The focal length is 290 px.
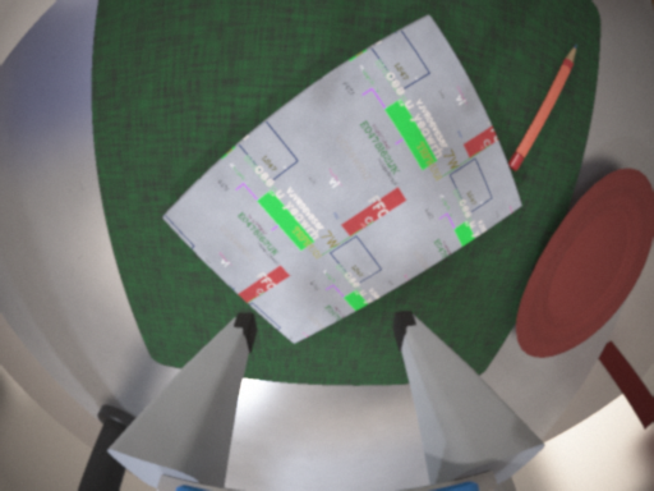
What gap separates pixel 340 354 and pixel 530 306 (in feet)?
0.568

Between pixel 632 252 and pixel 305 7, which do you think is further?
pixel 632 252

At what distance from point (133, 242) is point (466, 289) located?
0.255 metres

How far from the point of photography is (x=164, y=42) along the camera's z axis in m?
0.119

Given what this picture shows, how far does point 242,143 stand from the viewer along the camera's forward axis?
0.142 metres

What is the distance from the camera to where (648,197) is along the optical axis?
15.2cm

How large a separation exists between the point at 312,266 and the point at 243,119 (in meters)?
0.097

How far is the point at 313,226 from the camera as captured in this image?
0.544ft

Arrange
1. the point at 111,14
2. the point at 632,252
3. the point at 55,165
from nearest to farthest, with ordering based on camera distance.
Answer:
the point at 111,14
the point at 55,165
the point at 632,252

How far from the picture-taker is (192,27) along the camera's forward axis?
0.116 m

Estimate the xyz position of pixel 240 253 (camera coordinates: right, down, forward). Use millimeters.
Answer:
(-53, 5, 173)

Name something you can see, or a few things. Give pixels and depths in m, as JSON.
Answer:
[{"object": "book", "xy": [351, 186], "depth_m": 0.155}, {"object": "pencil", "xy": [543, 111], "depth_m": 0.135}, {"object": "plate", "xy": [588, 265], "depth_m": 0.198}]

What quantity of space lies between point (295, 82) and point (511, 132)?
136mm

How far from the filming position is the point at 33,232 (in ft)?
0.556

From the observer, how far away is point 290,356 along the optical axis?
23.5 centimetres

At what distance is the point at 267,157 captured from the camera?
0.146 meters

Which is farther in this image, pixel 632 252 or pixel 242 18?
pixel 632 252

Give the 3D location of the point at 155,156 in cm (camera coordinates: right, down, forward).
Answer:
(-10.6, -5.5, 15.1)
